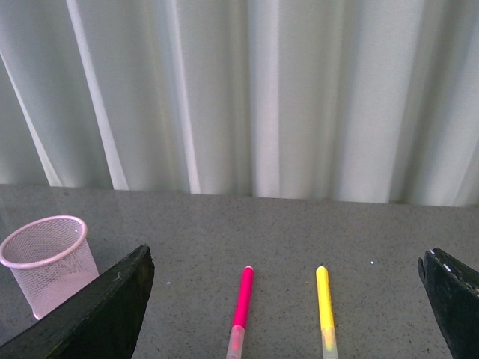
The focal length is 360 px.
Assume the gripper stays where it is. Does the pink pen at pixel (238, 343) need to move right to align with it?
yes
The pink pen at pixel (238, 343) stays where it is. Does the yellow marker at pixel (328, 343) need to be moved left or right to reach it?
left
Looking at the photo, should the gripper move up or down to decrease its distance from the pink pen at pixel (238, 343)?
down
